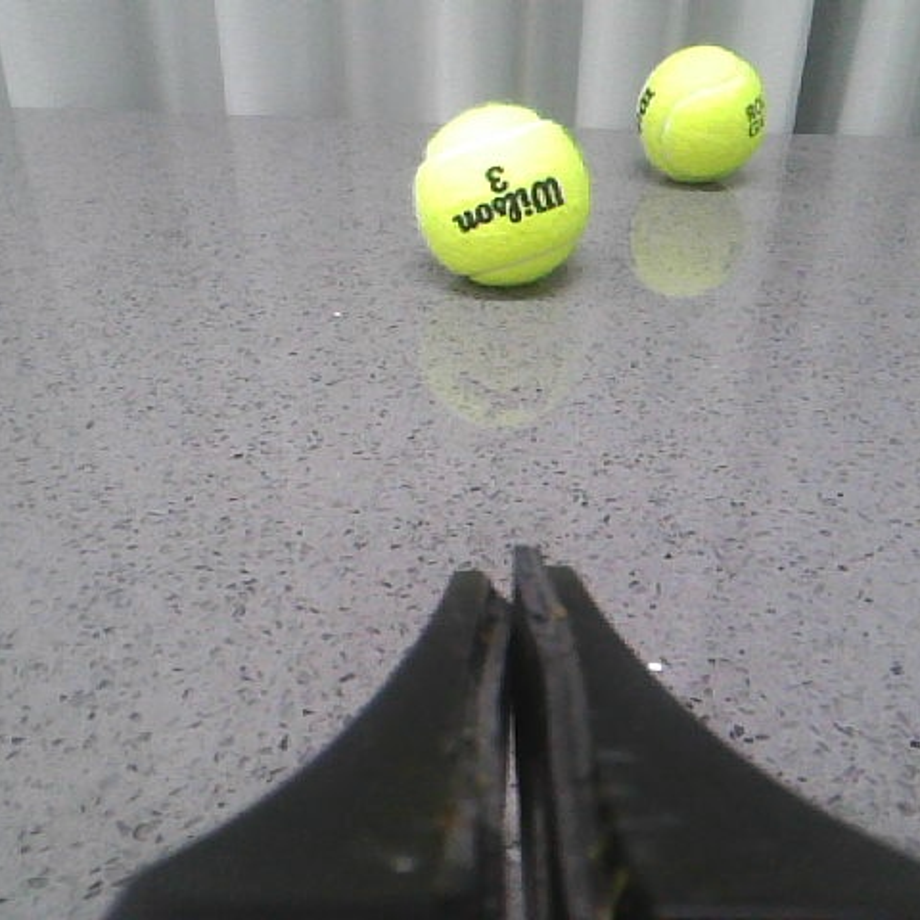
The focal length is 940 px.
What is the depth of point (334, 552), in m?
0.227
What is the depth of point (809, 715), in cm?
18.5
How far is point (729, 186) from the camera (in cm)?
50.8
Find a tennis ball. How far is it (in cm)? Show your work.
Location: (501, 192)
Endpoints: (467, 276), (538, 114)
Size in pixels = √((538 - 467)² + (276 - 114)²) = 177 px
Physical size ≈ 6.6 cm
Depth = focal length · physical size / size in pixels = 940 · 6.6 / 177 = 35.1 cm
